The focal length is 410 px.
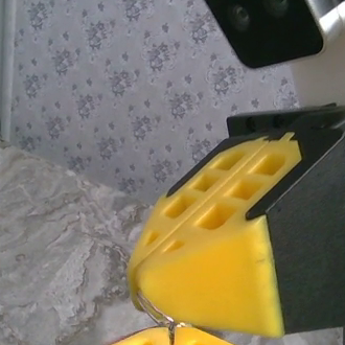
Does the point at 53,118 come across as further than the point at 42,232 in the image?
Yes

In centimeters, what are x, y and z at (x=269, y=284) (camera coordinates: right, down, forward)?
(2.5, 2.9, 10.4)

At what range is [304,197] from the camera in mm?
108

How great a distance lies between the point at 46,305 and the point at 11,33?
1.695 ft

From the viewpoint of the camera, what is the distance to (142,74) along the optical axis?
708 mm

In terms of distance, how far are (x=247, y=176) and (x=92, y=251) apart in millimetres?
486

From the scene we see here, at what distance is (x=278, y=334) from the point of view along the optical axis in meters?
0.107

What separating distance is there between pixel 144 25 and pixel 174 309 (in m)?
0.628

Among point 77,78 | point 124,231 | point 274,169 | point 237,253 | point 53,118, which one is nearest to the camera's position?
point 237,253

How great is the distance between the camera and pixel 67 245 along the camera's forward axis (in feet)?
1.883

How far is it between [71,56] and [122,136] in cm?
16.6

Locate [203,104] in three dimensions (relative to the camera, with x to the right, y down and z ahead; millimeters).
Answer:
(51, -113, 692)

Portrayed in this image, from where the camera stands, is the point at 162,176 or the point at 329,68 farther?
the point at 162,176

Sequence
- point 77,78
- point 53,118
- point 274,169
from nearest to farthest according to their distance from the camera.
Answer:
point 274,169, point 77,78, point 53,118

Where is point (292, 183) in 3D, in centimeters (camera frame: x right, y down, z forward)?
(3.1, 0.3, 10.7)

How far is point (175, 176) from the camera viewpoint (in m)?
0.763

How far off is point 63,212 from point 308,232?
22.37 inches

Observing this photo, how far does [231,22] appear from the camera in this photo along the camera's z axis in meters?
0.146

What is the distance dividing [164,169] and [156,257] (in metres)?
0.653

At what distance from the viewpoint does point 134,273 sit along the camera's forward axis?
114 mm

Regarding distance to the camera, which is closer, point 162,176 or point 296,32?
point 296,32

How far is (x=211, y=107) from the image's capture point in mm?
690

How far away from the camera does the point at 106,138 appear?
2.562 ft
